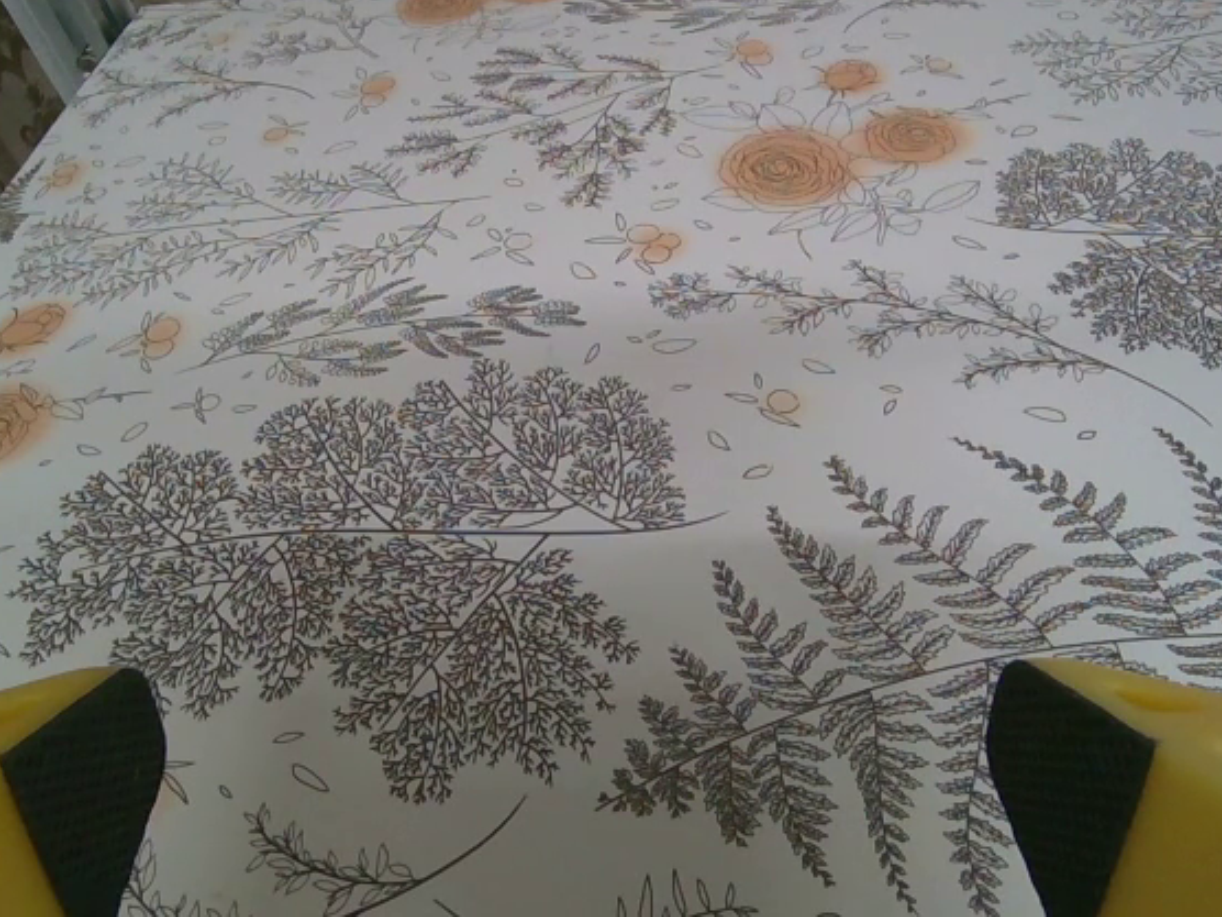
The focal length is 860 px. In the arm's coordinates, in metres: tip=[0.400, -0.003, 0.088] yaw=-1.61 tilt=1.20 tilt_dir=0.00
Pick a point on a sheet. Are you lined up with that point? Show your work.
Sheet: at (574, 401)
Going straight down, the gripper lands at: (614, 872)
Gap right in the picture ≈ -0.004 m
Gap up in the picture ≈ 0.105 m
Picture right, in the arm's axes = (cos(yaw), sin(yaw)) = (cos(-1.61), sin(-1.61)) = (-0.039, -0.999)
Picture up, in the arm's axes = (-sin(yaw), cos(yaw)) = (0.999, -0.039)
Move = gap right · picture right + gap up · picture up = -0.004 · (-0.039, -0.999) + 0.105 · (0.999, -0.039) = (0.105, 0.000) m
Target = tip + move = (0.400, -0.003) + (0.105, 0.000) = (0.505, -0.003) m
Length of the move = √(0.105² + 0.000²) = 0.105 m
Lined up (within 0.02 m)? 0.105 ≥ 0.02, so no
